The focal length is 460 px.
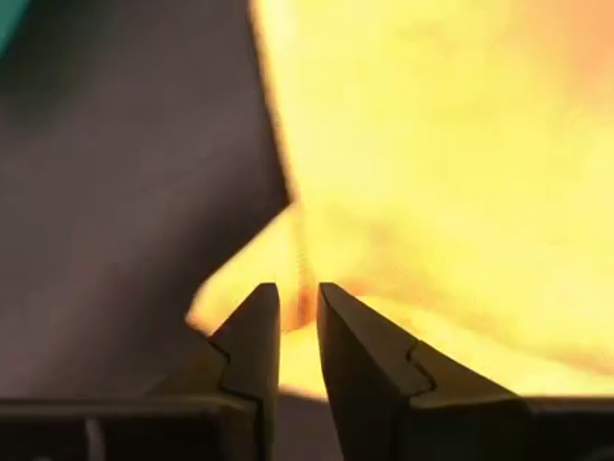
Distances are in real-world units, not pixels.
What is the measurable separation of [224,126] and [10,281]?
10.7 centimetres

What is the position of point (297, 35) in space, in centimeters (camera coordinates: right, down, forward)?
(-0.4, -8.1, 18.9)

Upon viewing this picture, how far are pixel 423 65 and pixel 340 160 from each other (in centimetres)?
5.4

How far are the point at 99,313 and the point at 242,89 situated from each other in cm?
10.9

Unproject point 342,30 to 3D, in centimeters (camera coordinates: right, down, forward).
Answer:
(1.4, -8.4, 19.2)

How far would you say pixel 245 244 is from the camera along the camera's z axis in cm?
18.7

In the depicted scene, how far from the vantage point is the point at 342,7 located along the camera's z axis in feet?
0.632

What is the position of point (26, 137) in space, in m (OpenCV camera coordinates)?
(-0.113, -0.038, 0.171)

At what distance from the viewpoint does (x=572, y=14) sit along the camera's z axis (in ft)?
0.686

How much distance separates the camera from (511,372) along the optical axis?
0.204 m

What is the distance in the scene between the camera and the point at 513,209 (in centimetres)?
20.3

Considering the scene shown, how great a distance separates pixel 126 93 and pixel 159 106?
1.5 cm

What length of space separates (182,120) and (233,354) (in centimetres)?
13.7

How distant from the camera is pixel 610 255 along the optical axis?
0.213m

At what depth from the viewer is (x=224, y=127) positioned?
0.186 m

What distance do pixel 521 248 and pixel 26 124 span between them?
0.694ft

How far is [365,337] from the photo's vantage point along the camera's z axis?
0.256 feet

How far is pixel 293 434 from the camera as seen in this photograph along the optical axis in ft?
0.620
